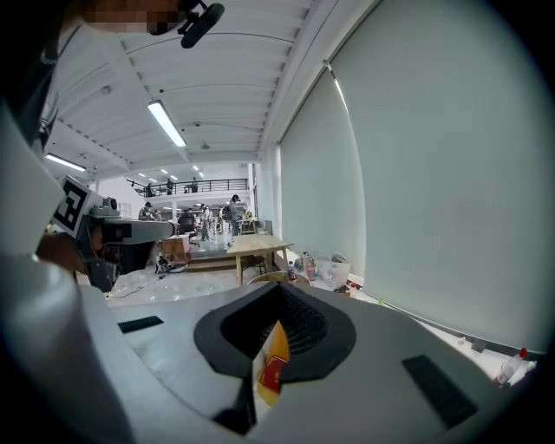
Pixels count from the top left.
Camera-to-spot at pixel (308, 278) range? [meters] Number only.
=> 1.30
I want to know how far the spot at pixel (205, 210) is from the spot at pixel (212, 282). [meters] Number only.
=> 3.41
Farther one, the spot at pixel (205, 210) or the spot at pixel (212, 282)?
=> spot at pixel (205, 210)
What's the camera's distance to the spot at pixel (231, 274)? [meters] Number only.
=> 2.42
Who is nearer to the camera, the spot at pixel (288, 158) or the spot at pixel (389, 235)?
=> spot at pixel (389, 235)
